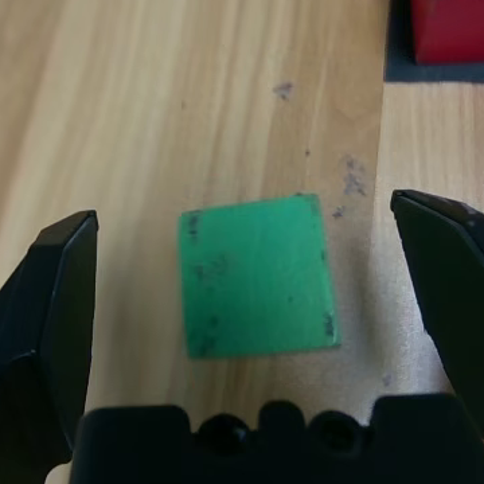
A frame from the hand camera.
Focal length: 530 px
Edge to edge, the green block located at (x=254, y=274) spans 1.5 in.
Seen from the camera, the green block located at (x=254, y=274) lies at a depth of 5.4 in.
